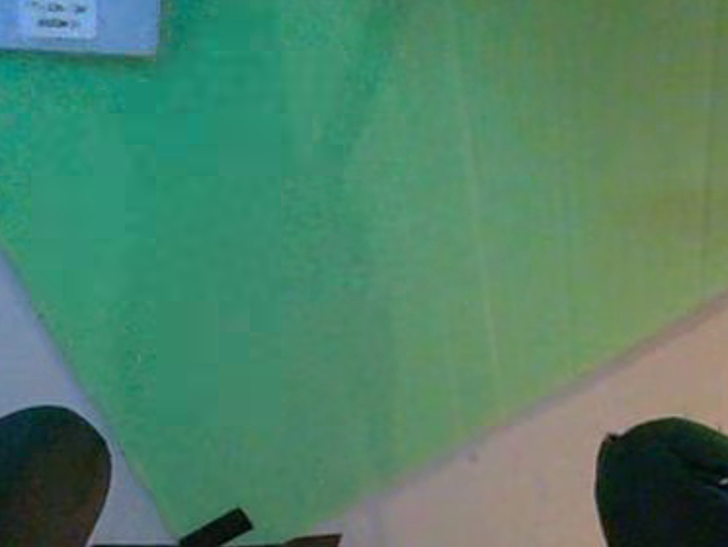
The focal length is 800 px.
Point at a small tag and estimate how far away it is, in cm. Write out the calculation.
Location: (53, 14)
Endpoints: (17, 13), (95, 16)
Size in the image = √((95 - 17)² + (16 - 13)²) = 78 px
True size ≈ 2.0 cm
Depth = focal length × true size / size in the image = 800 × 2.0 / 78 = 20.5 cm
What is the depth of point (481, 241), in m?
0.316
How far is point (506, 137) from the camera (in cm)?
29.3
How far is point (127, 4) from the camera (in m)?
0.212
